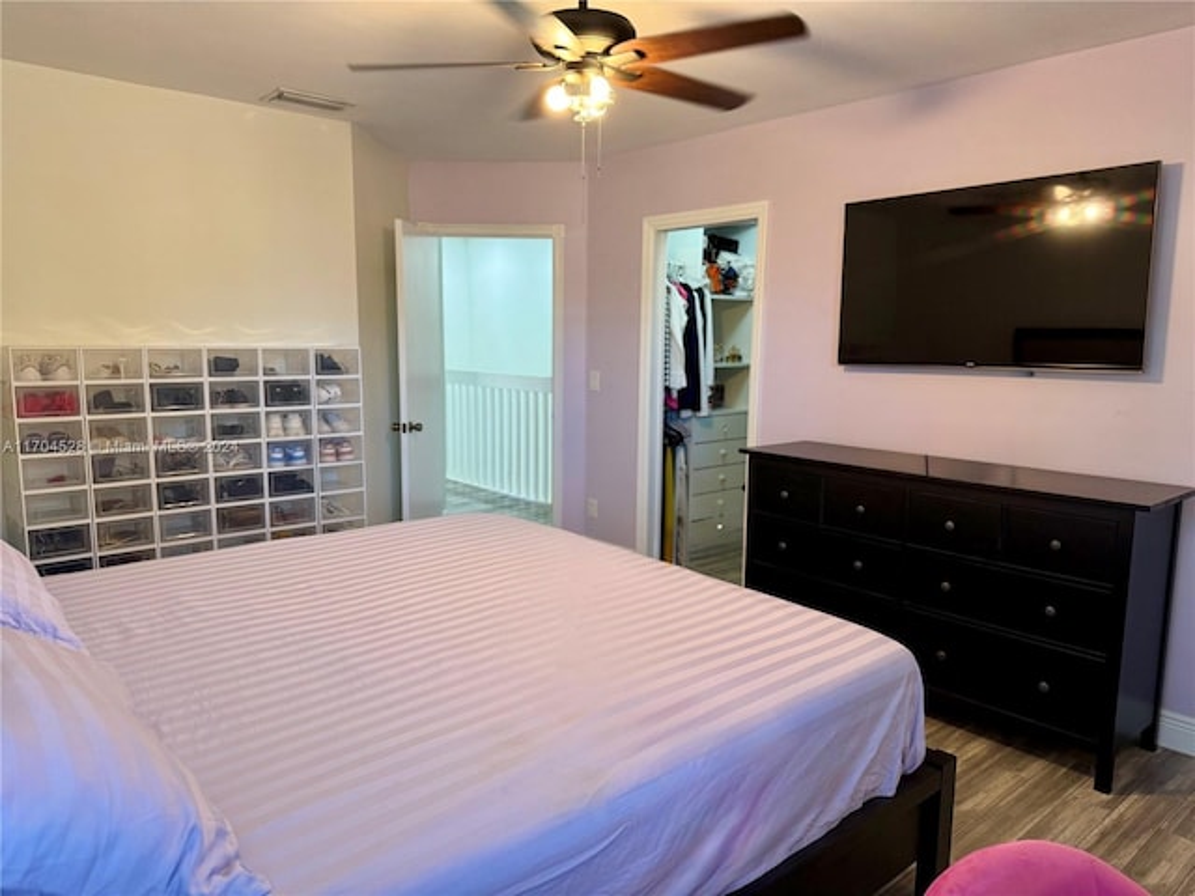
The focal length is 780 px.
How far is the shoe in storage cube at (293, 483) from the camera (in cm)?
363.7
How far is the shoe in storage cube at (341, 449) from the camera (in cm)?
377.4
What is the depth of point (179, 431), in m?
3.375
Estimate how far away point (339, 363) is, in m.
3.768
